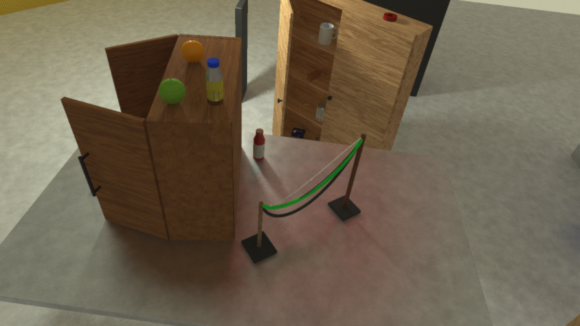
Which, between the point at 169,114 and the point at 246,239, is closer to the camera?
the point at 169,114

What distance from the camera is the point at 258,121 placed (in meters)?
2.850

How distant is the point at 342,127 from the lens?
2301 mm

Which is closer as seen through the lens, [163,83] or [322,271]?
[163,83]

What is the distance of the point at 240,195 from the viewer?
1446 millimetres

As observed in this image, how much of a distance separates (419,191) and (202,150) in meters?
0.924

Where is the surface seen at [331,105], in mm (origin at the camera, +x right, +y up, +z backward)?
(245, 340, -2270)

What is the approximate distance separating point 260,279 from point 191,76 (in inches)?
25.39

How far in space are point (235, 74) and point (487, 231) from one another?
1832 mm

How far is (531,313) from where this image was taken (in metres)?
1.882

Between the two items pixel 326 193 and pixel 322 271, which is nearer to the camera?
pixel 322 271

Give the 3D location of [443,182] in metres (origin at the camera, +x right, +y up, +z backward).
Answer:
(0.634, -0.079, -1.595)

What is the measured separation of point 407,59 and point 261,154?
0.844 meters

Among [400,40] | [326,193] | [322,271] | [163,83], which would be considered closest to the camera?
[163,83]

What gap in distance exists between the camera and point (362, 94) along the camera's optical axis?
6.838 feet

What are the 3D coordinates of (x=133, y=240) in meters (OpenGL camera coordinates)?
(-0.511, -0.253, -1.263)

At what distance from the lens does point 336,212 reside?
1411 mm

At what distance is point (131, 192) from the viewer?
1.158 m

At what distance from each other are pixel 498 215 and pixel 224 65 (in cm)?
197.2

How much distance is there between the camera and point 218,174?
108.3cm

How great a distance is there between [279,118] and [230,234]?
3.883 feet

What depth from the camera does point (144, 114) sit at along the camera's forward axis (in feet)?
4.631

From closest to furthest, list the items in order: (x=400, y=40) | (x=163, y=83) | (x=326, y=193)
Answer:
(x=163, y=83) < (x=326, y=193) < (x=400, y=40)
